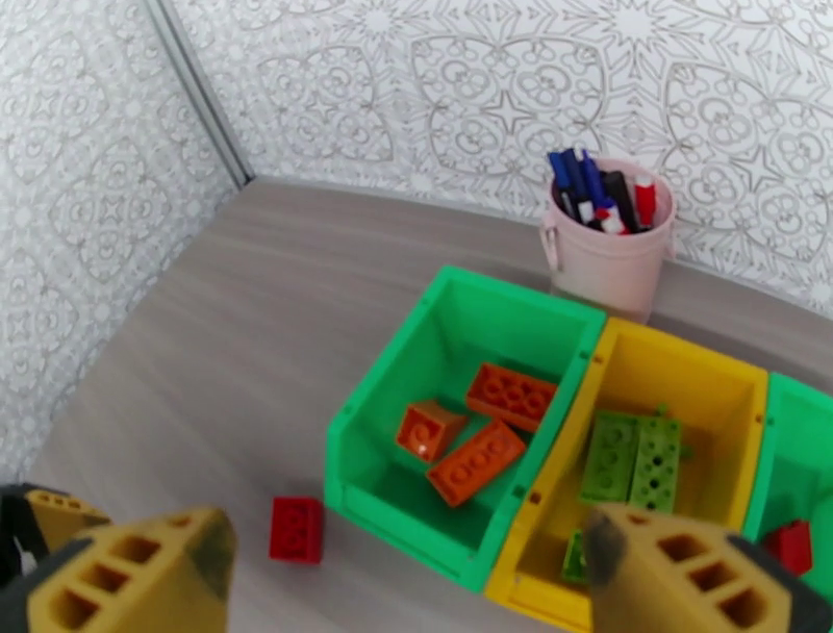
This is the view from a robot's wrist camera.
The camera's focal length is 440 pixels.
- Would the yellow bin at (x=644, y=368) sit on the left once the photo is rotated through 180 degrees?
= yes
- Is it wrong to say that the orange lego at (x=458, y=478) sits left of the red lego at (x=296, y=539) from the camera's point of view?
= yes
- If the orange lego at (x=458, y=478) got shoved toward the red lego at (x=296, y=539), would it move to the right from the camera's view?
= no
